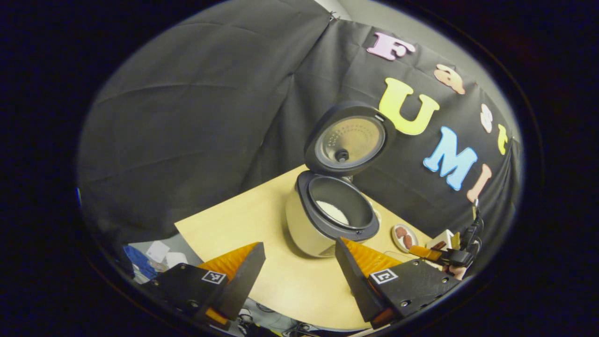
Comparing the spot at column 252, row 246 and the rice cooker seen at column 327, row 220, the more distant object is the rice cooker seen at column 327, row 220.
Looking through the camera, the spot at column 177, row 126 is about 0.471 metres away.
Seen from the camera, the spot at column 344, row 209 lies at a depth of 0.491 metres.
